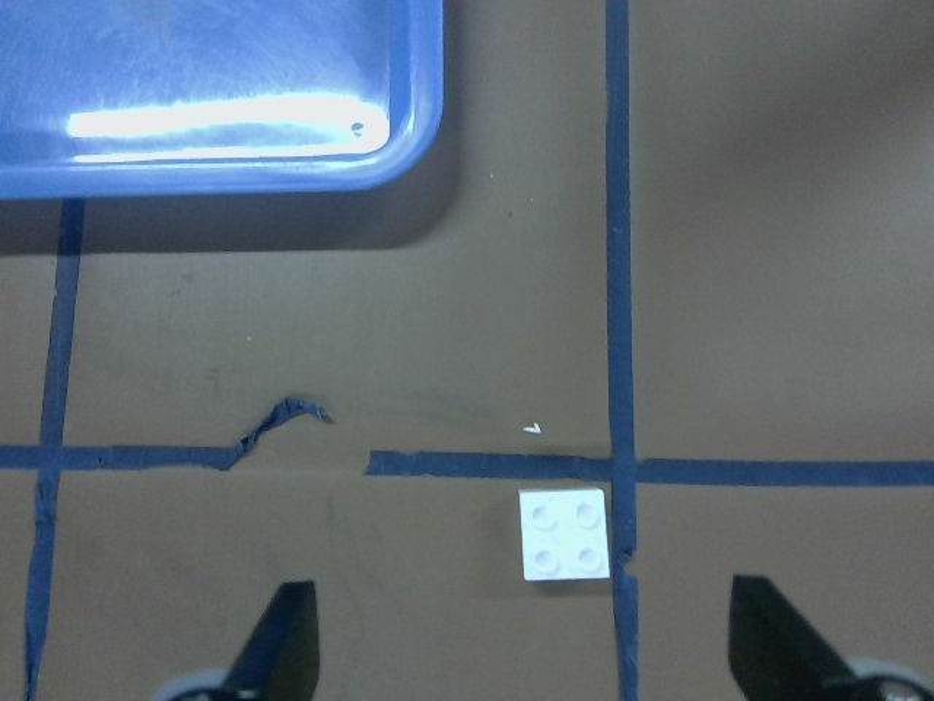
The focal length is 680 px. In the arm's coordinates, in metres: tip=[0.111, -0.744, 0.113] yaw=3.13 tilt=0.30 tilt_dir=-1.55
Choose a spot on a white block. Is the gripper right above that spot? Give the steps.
White block: pixel (562, 522)
Where the gripper would land: (505, 549)
Error right in the image ≈ 0.021 m
Error up in the image ≈ 0.012 m
Image right, in the arm's axes = (cos(yaw), sin(yaw)) = (cos(3.13), sin(3.13)) = (-1.000, 0.012)
Image up, in the arm's axes = (-sin(yaw), cos(yaw)) = (-0.012, -1.000)
Move = error right × image right + error up × image up = 0.021 × (-1.000, 0.012) + 0.012 × (-0.012, -1.000) = (-0.021, -0.012) m
New position = tip + move = (0.111, -0.744) + (-0.021, -0.012) = (0.090, -0.756) m
Length of the move = √((-0.021)² + (-0.012)²) = 0.024 m
Lined up (within 0.02 m)? 0.024 ≥ 0.02, so no
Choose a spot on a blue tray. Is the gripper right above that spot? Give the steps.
Blue tray: pixel (132, 95)
Where the gripper would land: (505, 549)
Error right in the image ≈ -0.161 m
Error up in the image ≈ 0.201 m
Image right, in the arm's axes = (cos(yaw), sin(yaw)) = (cos(3.13), sin(3.13)) = (-1.000, 0.012)
Image up, in the arm's axes = (-sin(yaw), cos(yaw)) = (-0.012, -1.000)
Move = error right × image right + error up × image up = -0.161 × (-1.000, 0.012) + 0.201 × (-0.012, -1.000) = (0.159, -0.203) m
New position = tip + move = (0.111, -0.744) + (0.159, -0.203) = (0.270, -0.947) m
Length of the move = √(0.159² + (-0.203)²) = 0.258 m
Lined up (within 0.02 m)? 0.258 ≥ 0.02, so no
